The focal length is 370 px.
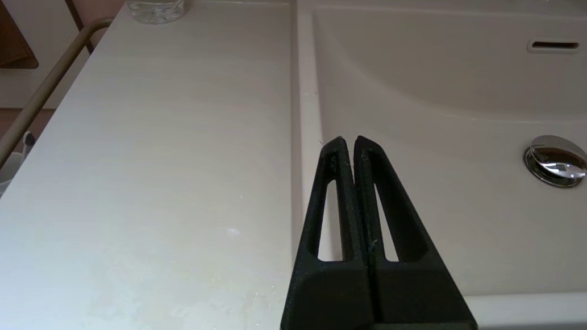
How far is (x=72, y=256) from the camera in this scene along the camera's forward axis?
0.879 feet

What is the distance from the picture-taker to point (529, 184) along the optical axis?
1.326ft

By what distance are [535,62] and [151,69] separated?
17.87 inches

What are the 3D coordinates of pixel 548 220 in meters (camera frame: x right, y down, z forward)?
(0.268, 0.059, 0.370)

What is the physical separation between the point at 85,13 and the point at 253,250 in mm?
502

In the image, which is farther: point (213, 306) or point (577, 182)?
point (577, 182)

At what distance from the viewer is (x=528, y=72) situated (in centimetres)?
43.9

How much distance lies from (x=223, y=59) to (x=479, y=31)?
0.299 metres

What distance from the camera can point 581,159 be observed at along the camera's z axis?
40.6 centimetres

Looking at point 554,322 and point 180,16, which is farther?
point 180,16

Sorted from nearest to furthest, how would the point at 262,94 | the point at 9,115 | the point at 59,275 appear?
1. the point at 59,275
2. the point at 262,94
3. the point at 9,115

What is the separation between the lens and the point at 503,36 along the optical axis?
0.417 metres

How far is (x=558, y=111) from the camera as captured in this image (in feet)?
1.516

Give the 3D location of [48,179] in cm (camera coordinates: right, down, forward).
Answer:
(-20.0, 1.2, 31.3)

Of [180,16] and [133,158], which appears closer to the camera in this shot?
[133,158]

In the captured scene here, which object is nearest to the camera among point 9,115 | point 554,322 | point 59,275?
point 554,322

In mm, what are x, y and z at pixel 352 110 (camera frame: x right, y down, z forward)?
(69, -63, 426)

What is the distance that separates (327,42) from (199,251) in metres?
0.274

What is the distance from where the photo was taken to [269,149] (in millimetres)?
342

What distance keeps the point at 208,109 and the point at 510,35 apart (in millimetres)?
354

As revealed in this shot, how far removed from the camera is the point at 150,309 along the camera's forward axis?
243 millimetres

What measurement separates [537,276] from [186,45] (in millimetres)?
454

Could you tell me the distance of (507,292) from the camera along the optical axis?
31.4cm
